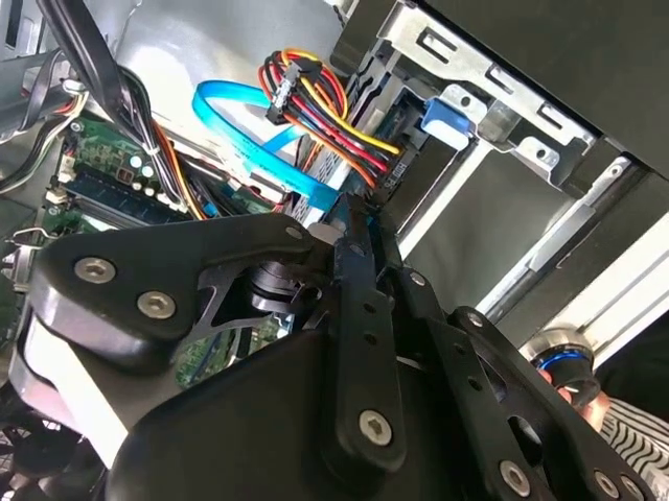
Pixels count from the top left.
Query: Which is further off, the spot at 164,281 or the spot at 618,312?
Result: the spot at 618,312
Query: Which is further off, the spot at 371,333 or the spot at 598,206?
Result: the spot at 598,206
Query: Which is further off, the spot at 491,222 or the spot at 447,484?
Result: the spot at 491,222
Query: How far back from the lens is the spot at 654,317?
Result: 16.0 in
